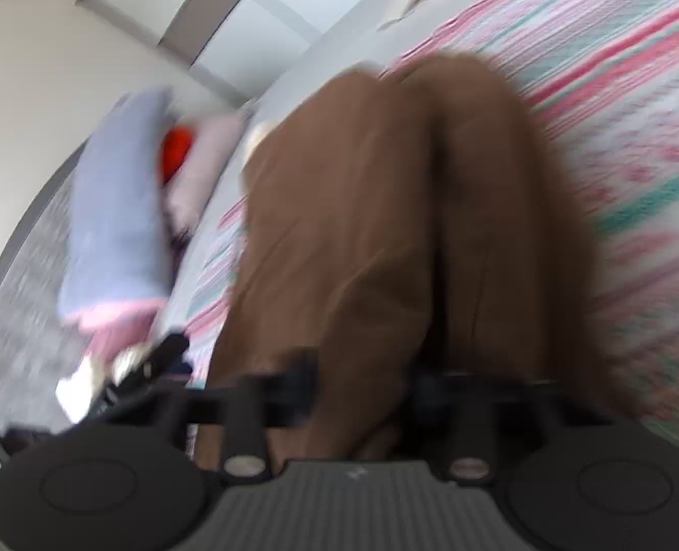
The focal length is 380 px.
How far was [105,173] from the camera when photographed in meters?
1.01

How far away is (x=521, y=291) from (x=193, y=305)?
72.9cm

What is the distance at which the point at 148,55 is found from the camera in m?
1.94

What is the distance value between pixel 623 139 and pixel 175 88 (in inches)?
97.15

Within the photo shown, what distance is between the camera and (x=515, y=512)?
1.73 inches

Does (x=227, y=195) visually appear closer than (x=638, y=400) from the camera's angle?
No

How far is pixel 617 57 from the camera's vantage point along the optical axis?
20.3 centimetres

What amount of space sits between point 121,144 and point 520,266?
1.24 metres

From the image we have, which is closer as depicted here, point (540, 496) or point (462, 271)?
point (540, 496)

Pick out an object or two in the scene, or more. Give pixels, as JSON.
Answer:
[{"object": "brown garment", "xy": [352, 192]}]

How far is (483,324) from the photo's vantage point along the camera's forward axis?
11.4cm

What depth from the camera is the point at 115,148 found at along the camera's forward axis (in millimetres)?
1016

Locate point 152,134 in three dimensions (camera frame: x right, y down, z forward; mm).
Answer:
(-604, -448, 1068)

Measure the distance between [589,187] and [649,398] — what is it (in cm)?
13.1

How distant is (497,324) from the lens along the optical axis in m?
0.11

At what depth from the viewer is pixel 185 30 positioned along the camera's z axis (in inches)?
73.65

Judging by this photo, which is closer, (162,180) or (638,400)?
(638,400)

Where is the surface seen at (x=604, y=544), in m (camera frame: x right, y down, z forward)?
(0.036, 0.037, 0.033)
